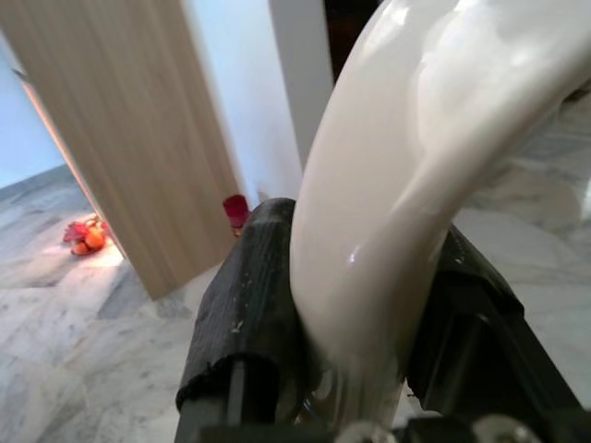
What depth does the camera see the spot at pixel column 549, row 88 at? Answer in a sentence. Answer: The distance between the camera and the spot at pixel column 549, row 88 comes out to 67 millimetres.
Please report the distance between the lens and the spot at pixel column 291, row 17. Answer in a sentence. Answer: The camera depth at the spot at pixel column 291, row 17 is 836 millimetres.
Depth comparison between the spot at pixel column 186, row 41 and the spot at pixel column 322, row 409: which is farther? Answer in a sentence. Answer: For the spot at pixel column 186, row 41 versus the spot at pixel column 322, row 409, the deeper object is the spot at pixel column 186, row 41.
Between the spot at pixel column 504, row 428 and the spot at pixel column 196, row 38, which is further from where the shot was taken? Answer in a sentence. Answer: Seen from the camera, of the spot at pixel column 196, row 38 and the spot at pixel column 504, row 428 the further one is the spot at pixel column 196, row 38.
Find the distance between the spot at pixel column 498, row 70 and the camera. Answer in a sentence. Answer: In this image, the depth of the spot at pixel column 498, row 70 is roughly 69 millimetres.
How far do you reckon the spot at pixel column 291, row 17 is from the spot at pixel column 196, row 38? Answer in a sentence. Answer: The spot at pixel column 291, row 17 and the spot at pixel column 196, row 38 sit about 393 millimetres from each other.
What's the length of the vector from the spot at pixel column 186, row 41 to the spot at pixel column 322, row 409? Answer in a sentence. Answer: The distance of the spot at pixel column 186, row 41 from the spot at pixel column 322, row 409 is about 1211 millimetres.
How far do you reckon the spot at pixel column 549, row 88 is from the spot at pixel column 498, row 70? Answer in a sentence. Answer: In the real scene, the spot at pixel column 549, row 88 and the spot at pixel column 498, row 70 are separated by 9 millimetres, point to point.
